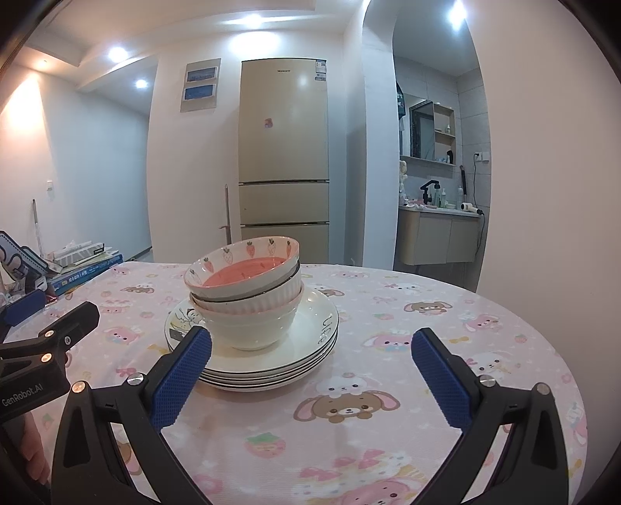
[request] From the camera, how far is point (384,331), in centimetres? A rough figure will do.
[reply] Its depth is about 32 cm.
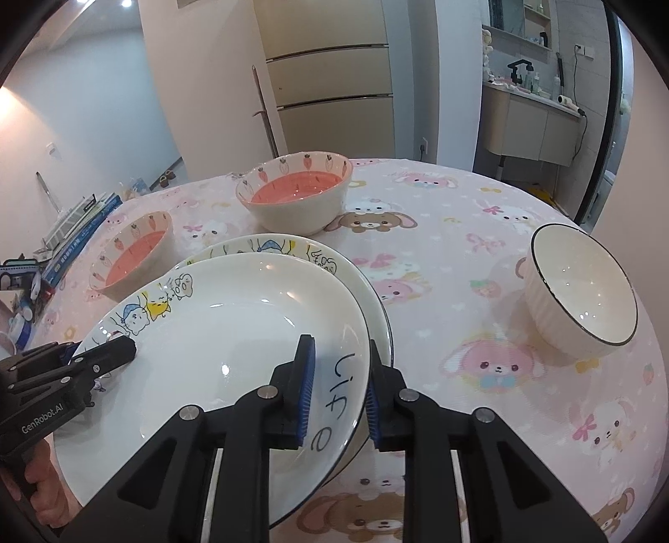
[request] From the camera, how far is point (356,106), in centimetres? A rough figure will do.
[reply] Its depth is about 94 cm.
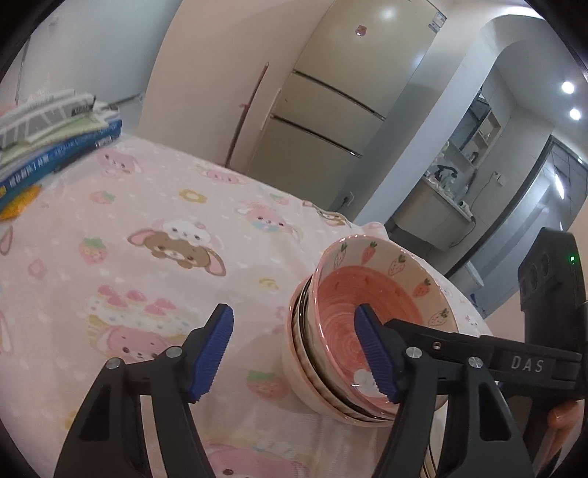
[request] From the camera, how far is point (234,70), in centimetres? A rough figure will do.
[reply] Its depth is about 105 cm.
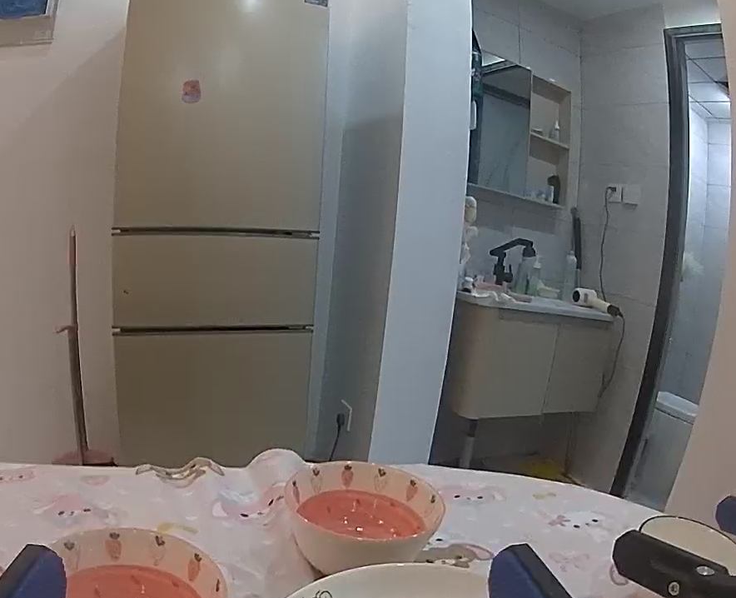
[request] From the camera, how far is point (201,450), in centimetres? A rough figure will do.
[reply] Its depth is about 126 cm.
